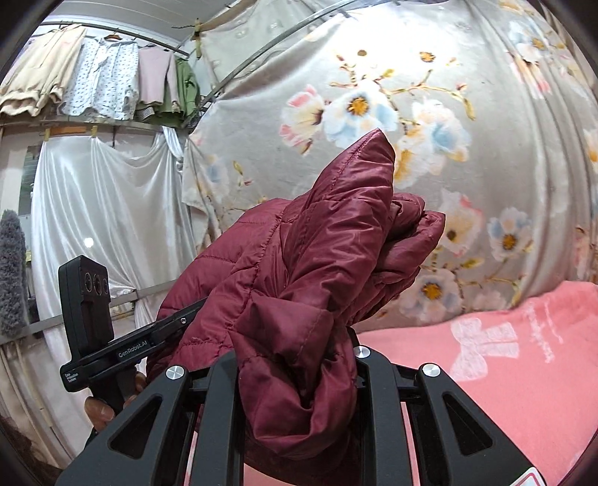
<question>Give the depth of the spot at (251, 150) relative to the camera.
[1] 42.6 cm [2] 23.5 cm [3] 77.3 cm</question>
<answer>[3] 77.3 cm</answer>
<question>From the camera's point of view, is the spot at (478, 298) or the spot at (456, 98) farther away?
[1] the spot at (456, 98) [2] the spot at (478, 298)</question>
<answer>[2] the spot at (478, 298)</answer>
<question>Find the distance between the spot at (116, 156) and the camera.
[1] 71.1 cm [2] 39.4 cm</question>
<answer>[1] 71.1 cm</answer>
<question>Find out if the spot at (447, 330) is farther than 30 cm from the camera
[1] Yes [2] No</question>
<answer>[1] Yes</answer>
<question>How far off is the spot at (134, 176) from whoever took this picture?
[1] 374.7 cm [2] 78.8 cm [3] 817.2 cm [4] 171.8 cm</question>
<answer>[2] 78.8 cm</answer>
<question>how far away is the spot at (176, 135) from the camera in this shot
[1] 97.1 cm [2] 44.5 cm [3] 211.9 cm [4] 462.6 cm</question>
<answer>[1] 97.1 cm</answer>
